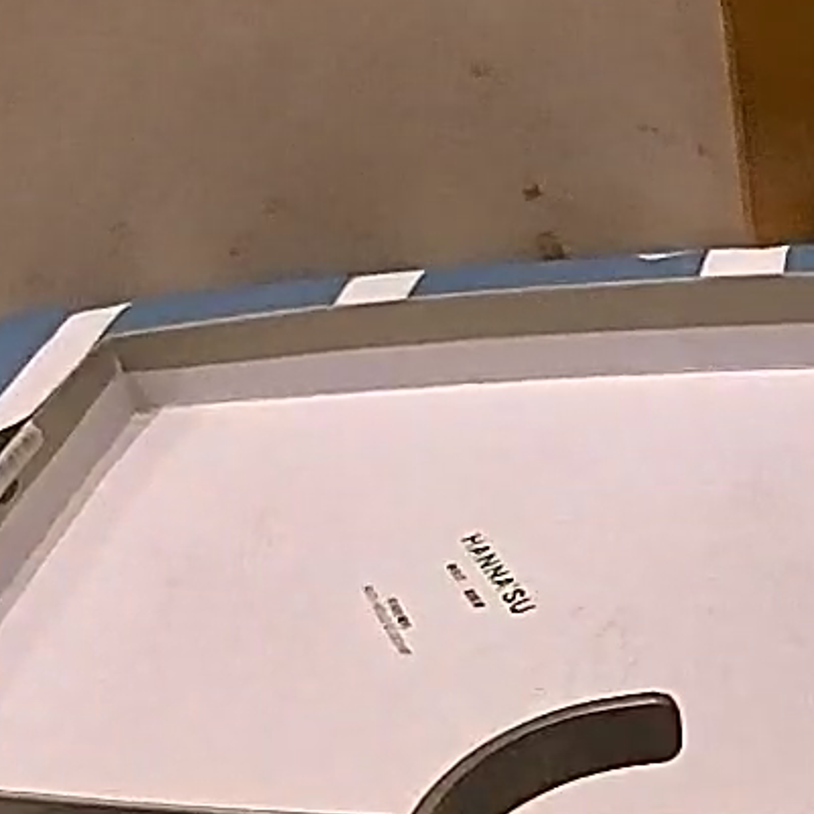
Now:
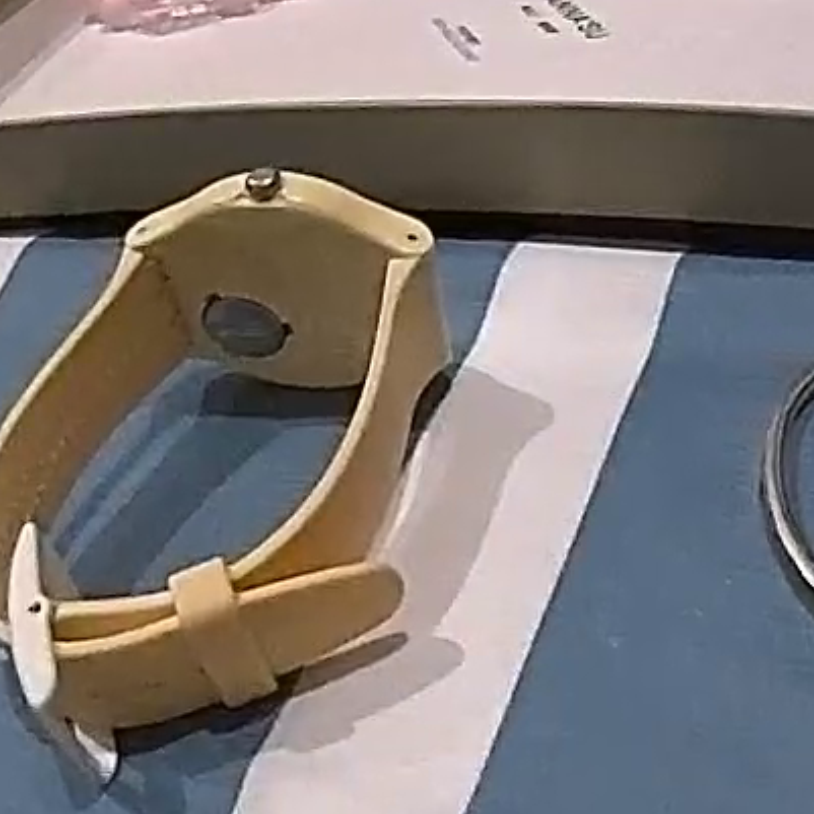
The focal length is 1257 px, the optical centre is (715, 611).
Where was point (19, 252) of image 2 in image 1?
out of view
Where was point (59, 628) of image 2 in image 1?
out of view
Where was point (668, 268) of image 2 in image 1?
out of view
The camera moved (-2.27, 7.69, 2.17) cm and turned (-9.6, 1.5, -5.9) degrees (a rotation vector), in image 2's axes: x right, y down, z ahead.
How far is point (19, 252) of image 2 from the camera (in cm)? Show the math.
Match in image 1: out of view, so can't triangulate
Estimated depth ≈ 21.7 cm
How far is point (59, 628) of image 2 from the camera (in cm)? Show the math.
Match in image 1: out of view, so can't triangulate
Estimated depth ≈ 13.3 cm
